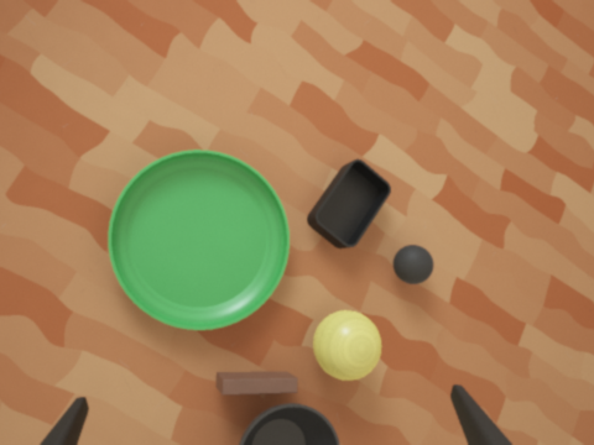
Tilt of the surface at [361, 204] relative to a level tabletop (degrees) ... 1°
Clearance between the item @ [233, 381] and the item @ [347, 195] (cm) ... 13.8 cm
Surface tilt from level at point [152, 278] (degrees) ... 1°
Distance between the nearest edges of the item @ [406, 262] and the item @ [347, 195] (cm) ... 4.6 cm
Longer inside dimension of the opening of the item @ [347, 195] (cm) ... 8.1 cm
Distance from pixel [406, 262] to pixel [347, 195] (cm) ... 9.5 cm
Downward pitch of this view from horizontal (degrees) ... 70°
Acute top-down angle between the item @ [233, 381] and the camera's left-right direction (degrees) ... 2°
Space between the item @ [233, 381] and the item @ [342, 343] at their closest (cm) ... 2.6 cm
